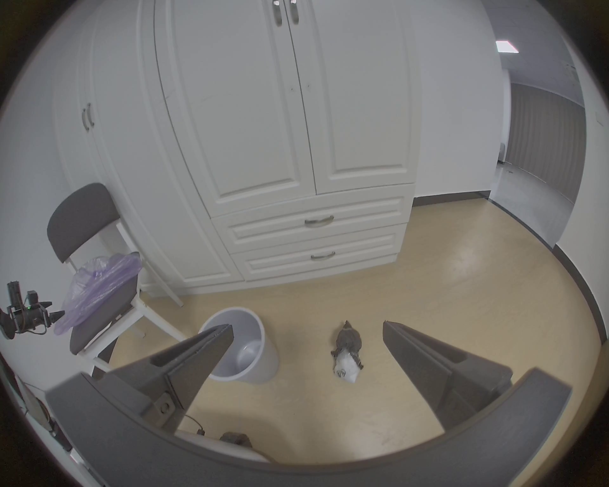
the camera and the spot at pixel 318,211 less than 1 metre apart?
yes
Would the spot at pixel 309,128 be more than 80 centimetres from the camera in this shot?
no
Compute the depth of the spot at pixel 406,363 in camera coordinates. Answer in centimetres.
6.4 centimetres
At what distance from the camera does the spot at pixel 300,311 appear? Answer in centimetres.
70.5 centimetres
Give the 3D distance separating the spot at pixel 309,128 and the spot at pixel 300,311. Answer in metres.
0.699 metres
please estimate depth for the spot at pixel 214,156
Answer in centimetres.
43.4 centimetres
